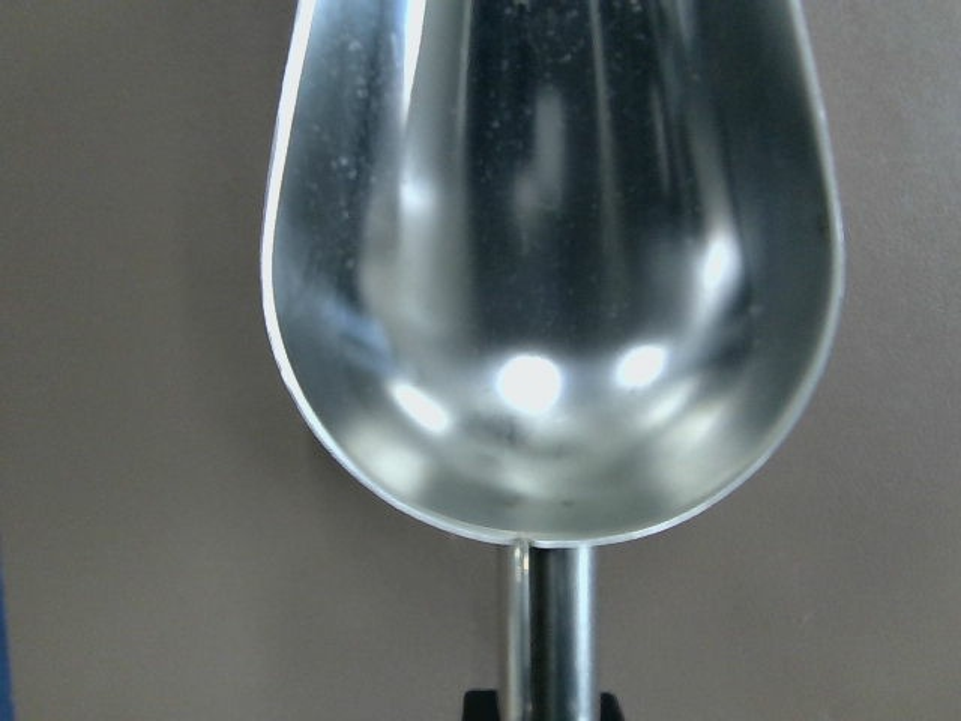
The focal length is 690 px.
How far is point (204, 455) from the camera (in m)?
0.169
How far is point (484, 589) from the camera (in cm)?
17.3
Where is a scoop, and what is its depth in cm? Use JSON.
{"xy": [551, 226], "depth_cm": 14.7}
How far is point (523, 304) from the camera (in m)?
0.146
